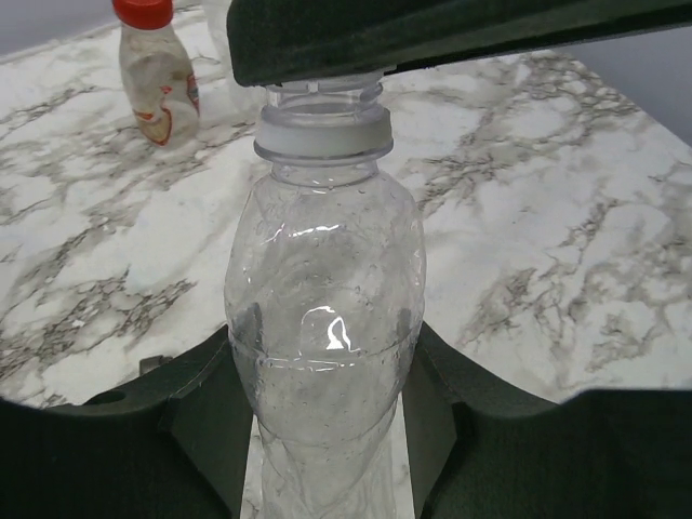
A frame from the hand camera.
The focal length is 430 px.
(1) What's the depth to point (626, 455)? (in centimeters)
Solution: I'd say 3.2cm.
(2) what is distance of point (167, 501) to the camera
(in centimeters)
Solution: It's 6.8cm away.
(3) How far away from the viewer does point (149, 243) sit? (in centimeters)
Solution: Approximately 36.5cm.
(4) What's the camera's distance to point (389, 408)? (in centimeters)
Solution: Its depth is about 10.9cm.
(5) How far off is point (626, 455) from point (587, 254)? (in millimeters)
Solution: About 441mm apart.
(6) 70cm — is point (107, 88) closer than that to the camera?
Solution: yes
